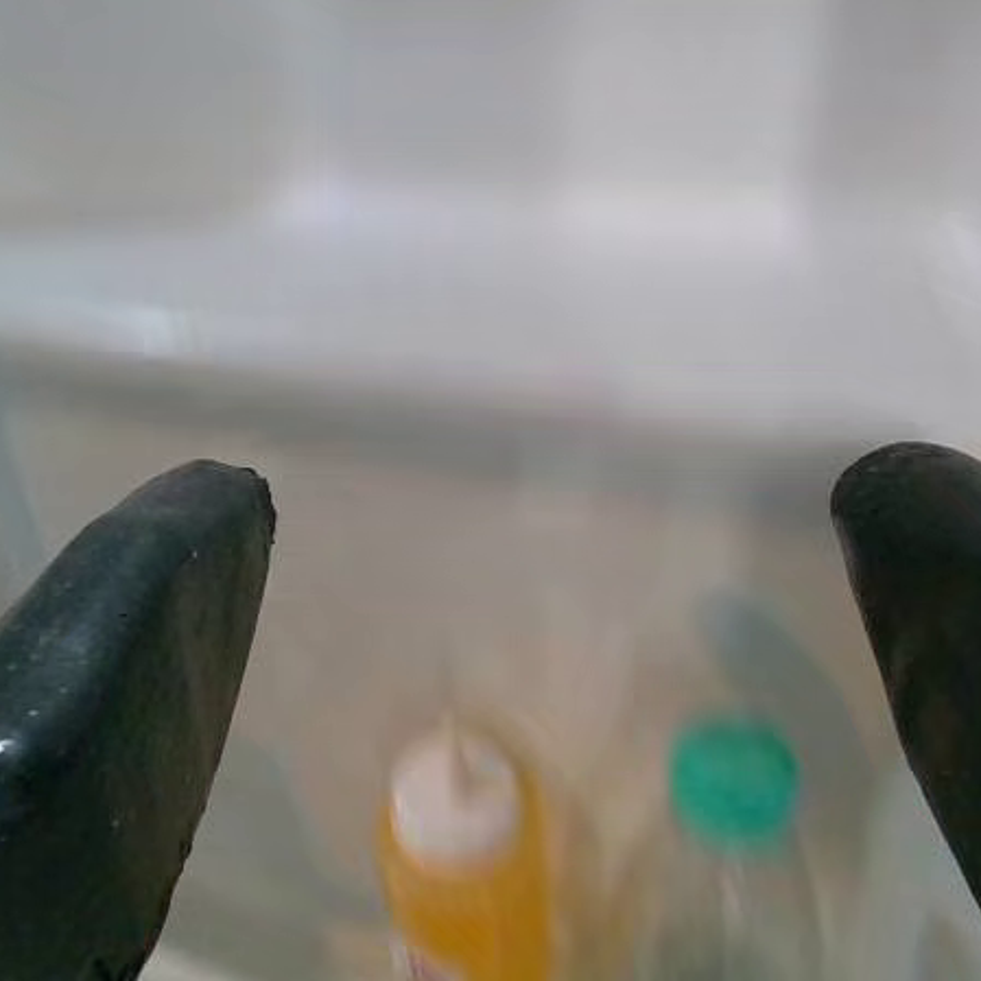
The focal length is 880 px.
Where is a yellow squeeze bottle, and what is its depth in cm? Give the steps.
Pixel: (462, 851)
Edge pixels: (381, 852), (545, 852)
Apparent size = 545 - 381 = 164 px
True size: about 4.7 cm
Depth = focal length * true size / apparent size = 880 * 4.7 / 164 = 25.2 cm
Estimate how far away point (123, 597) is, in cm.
6.6
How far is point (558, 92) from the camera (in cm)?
16.3
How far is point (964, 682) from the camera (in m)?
0.075
